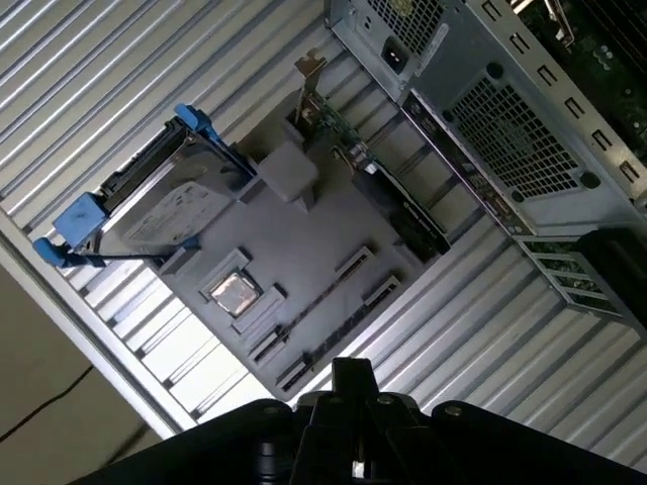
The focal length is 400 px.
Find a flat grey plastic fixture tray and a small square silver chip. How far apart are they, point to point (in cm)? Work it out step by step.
Flat grey plastic fixture tray: pixel (314, 237), depth ≈ 36.9 cm
Small square silver chip: pixel (235, 293), depth ≈ 36.3 cm
Difference in the image plane ≈ 8.8 cm
Depth difference = 36.9 - 36.3 = 0.6 cm
Total distance = √(difference in the image plane² + depth difference²) = √(8.8² + 0.6²) = 8.8 cm
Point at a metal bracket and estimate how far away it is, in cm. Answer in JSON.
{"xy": [307, 73], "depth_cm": 24.9}
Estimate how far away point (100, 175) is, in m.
0.375
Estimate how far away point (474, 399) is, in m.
0.380
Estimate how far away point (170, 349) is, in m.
0.379
